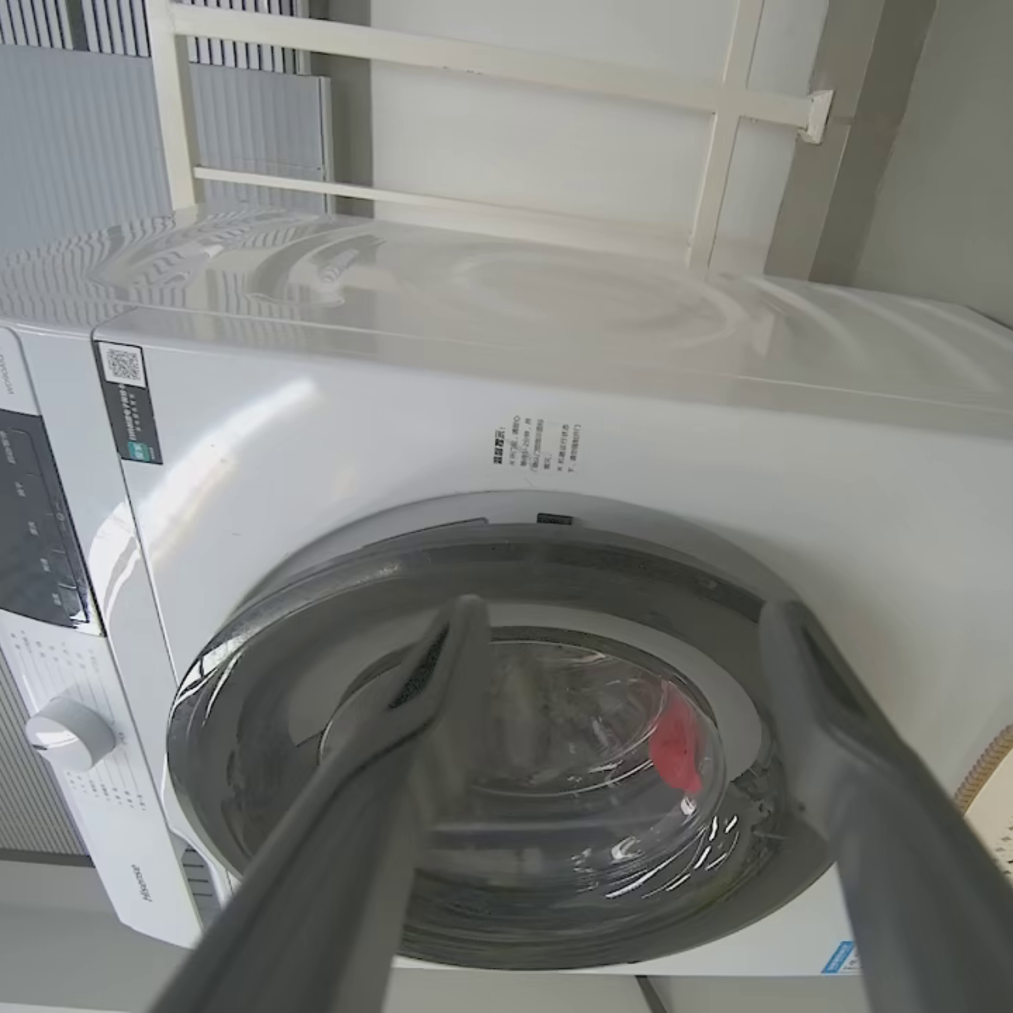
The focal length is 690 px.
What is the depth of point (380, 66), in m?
0.932
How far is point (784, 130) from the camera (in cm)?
102.8
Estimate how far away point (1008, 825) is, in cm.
51.6
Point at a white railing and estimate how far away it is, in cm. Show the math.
Position in the image: (412, 51)
Edges: (162, 133), (822, 133)
Span in the image = 822 - 162 = 660 px
Real span ~ 88.3 cm
Distance from the camera = focal length * real span / span in the image = 690 * 88.3 / 660 = 92.3 cm
